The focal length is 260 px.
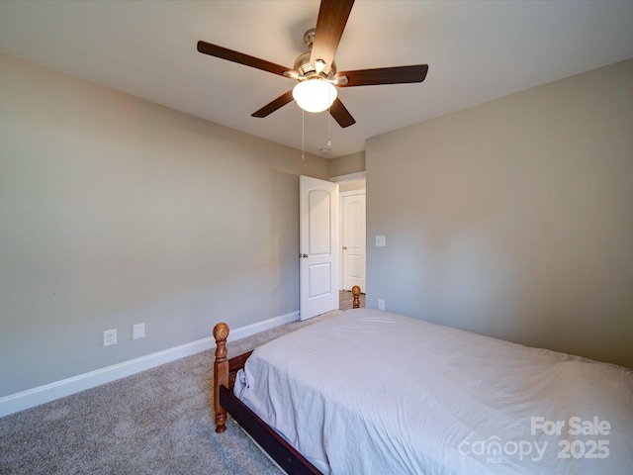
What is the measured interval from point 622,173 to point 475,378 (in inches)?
75.3

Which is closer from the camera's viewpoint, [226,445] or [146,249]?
[226,445]

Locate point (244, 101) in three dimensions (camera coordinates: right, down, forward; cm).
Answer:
(-66, -126, 237)

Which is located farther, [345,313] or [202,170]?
[202,170]

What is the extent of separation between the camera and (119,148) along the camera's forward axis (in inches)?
87.5

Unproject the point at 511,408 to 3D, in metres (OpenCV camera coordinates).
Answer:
(0.77, 0.67, 1.00)

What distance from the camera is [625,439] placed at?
2.76 ft

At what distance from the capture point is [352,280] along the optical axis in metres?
5.59

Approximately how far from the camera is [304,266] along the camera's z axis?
12.0ft

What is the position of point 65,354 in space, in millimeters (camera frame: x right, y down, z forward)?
(-1961, 917, 2002)

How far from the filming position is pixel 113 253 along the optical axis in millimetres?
2205

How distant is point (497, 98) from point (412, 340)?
2.27m

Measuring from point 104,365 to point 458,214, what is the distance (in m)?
3.50

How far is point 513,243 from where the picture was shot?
2.25 metres

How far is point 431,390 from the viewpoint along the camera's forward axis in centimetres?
111

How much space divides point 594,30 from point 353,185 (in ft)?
13.3

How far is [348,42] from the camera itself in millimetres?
1632

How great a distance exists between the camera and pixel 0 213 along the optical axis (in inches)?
68.9

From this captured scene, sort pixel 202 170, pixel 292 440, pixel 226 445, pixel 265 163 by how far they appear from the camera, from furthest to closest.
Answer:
pixel 265 163
pixel 202 170
pixel 226 445
pixel 292 440

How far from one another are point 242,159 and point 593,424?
10.8ft

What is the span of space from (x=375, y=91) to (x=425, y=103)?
1.83 ft

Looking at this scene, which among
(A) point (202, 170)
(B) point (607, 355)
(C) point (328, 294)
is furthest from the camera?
(C) point (328, 294)
